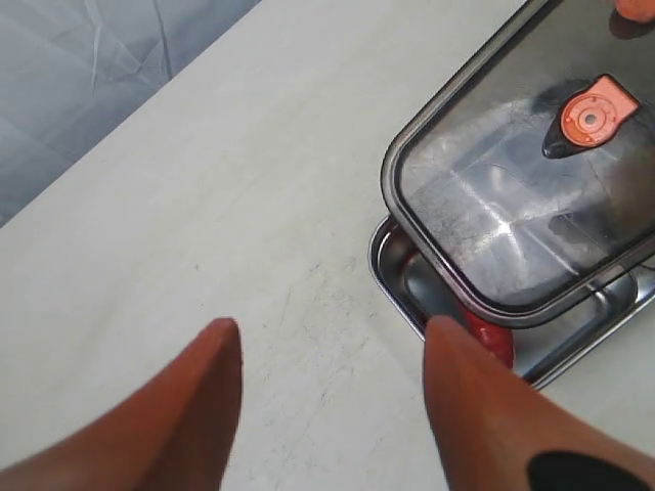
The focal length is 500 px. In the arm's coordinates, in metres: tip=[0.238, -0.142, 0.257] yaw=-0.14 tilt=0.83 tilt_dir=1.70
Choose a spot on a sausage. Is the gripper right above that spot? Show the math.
Sausage: at (496, 338)
Where the gripper would land: (437, 423)
Gap right in the picture: about 0.046 m
Gap up in the picture: about 0.052 m
Picture right, in the arm's axes = (cos(yaw), sin(yaw)) = (cos(-0.14), sin(-0.14)) = (0.990, -0.140)
Picture up, in the arm's axes = (-sin(yaw), cos(yaw)) = (0.140, 0.990)
Move = gap right * picture right + gap up * picture up = 0.046 * (0.990, -0.140) + 0.052 * (0.140, 0.990) = (0.053, 0.045) m
Target = tip + move = (0.238, -0.142) + (0.053, 0.045) = (0.291, -0.097) m
Distance to move = sqrt(0.053^2 + 0.045^2) = 0.070 m
Lined up (within 0.02 m)? 0.070 >= 0.02, so no
